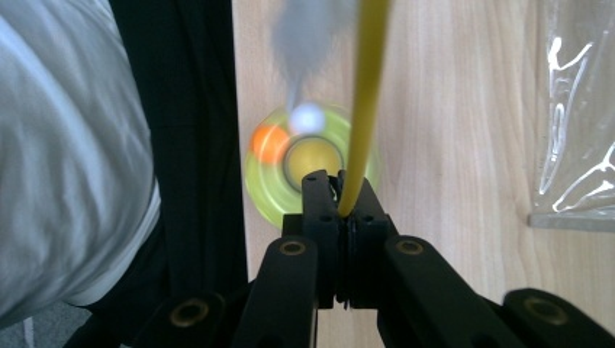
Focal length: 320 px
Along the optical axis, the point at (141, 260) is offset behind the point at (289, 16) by 54 millimeters.
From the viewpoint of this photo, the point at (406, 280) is 63 millimeters away.
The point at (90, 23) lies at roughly 265 millimeters from the camera.
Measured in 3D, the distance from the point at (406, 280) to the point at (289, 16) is 236 millimeters.
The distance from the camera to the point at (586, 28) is 260 millimeters.
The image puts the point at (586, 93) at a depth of 262 millimeters.
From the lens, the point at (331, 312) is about 257 millimeters away.
